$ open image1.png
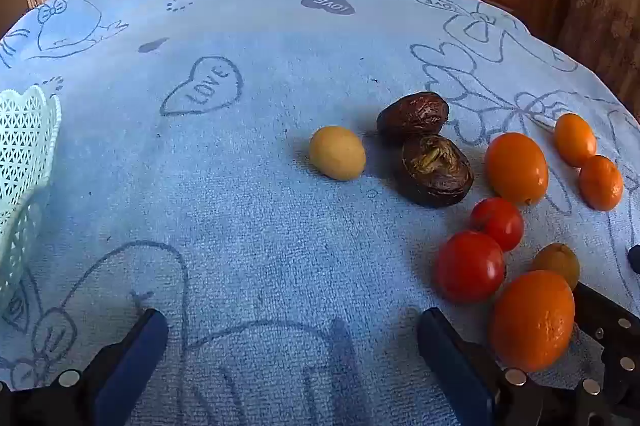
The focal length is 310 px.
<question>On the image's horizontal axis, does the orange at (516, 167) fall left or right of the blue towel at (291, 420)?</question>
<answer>Right</answer>
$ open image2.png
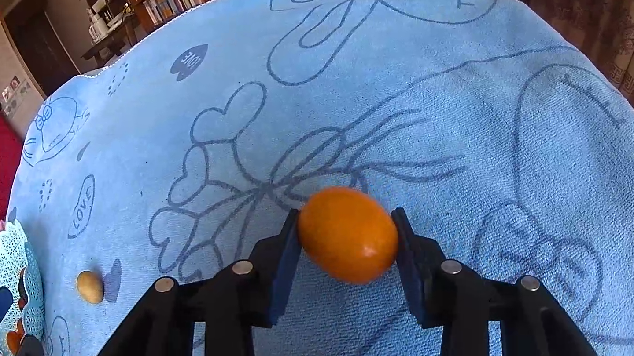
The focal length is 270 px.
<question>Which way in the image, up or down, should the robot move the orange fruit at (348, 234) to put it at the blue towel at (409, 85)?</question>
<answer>Up</answer>
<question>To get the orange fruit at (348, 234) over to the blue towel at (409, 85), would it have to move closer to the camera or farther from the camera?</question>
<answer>Farther</answer>
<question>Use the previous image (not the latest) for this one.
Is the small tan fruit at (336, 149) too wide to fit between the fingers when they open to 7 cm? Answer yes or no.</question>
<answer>No</answer>
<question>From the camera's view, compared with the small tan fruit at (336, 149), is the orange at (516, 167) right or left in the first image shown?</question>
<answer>Right</answer>
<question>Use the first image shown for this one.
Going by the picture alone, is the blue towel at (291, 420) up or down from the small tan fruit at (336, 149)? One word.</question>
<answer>Down</answer>
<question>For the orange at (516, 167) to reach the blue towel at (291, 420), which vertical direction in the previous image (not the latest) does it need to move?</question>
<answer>Down</answer>
